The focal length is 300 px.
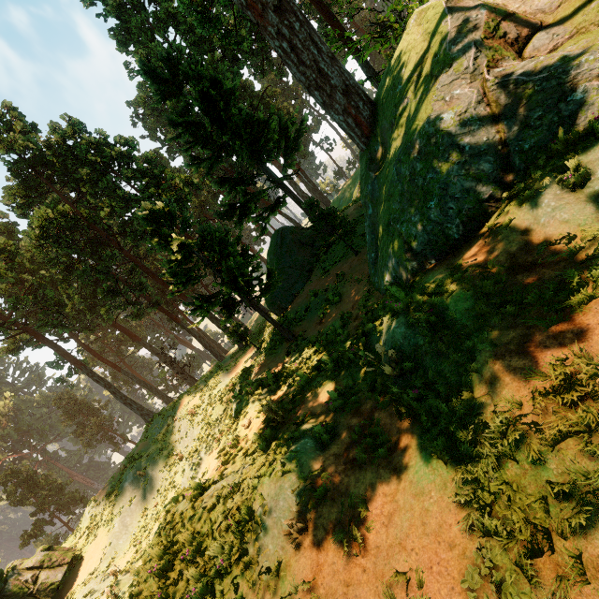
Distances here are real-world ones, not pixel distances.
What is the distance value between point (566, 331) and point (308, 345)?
31.7ft

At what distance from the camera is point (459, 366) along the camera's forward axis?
4652 millimetres

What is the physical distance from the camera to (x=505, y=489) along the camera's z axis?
3158 millimetres

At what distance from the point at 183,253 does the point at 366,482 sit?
10769 mm

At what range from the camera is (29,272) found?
118 feet

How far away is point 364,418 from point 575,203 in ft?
17.3

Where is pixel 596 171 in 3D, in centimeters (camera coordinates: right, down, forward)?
(453, -195, 457)

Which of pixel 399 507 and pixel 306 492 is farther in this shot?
pixel 306 492

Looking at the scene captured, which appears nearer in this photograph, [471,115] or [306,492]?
[306,492]

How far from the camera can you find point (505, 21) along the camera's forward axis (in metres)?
6.69

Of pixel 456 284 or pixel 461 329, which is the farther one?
pixel 456 284

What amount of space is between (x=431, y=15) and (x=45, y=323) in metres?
29.6

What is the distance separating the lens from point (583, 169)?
15.0 ft

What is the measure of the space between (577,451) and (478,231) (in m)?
4.80

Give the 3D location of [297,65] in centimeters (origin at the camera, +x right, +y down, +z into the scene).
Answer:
(-9, -896, 1149)

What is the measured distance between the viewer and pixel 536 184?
207 inches

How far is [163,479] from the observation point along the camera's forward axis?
21766 mm

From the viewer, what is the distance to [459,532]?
3.39m

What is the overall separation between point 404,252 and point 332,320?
5.15 metres

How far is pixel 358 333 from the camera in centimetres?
933

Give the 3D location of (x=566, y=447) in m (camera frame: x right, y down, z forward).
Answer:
(2.63, 1.46, 2.94)

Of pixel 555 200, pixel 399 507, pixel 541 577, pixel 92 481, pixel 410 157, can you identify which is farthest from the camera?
pixel 92 481

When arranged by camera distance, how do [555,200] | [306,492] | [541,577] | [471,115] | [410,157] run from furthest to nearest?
[410,157]
[471,115]
[306,492]
[555,200]
[541,577]
